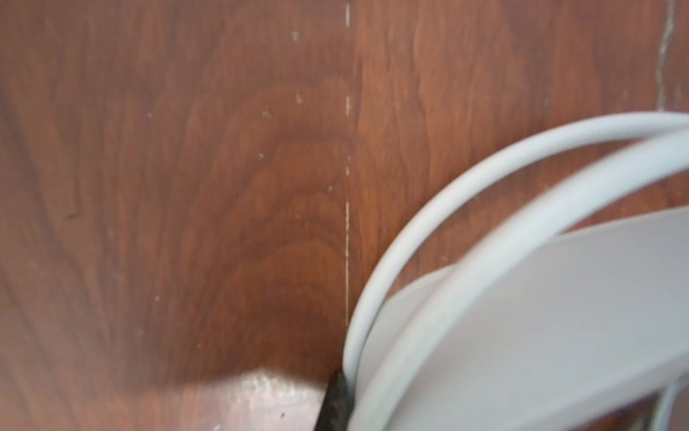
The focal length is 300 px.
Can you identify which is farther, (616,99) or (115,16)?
(616,99)

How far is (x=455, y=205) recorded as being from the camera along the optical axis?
87 mm

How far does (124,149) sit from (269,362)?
2.58 inches

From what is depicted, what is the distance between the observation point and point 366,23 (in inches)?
2.85

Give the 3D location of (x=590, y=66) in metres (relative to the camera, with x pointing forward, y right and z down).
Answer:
(0.084, 0.071, -0.040)

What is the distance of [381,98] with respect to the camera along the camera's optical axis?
0.08 meters

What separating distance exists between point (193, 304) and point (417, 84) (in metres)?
0.08

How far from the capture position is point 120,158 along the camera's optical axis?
0.07 meters

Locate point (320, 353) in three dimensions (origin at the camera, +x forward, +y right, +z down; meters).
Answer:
(0.094, -0.007, 0.039)

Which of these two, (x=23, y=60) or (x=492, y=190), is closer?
(x=23, y=60)

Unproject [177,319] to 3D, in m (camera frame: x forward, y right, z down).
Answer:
(0.084, -0.045, 0.026)

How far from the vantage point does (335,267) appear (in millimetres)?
88

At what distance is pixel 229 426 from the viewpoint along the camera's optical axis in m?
0.10

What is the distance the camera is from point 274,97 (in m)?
0.07

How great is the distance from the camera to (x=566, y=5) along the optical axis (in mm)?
79

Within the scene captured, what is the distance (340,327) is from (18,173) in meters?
0.09

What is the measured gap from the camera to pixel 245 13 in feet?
0.22

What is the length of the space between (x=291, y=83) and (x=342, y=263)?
4.7cm

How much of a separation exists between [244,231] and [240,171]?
1.5 cm

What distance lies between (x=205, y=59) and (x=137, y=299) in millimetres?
59
